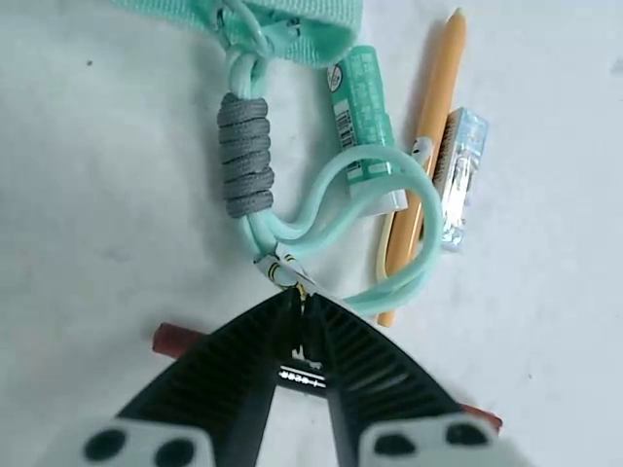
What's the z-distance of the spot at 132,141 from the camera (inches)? Roughly 5 in.
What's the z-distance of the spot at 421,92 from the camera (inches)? Roughly 7 in.
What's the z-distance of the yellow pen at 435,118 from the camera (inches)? Roughly 7 in.
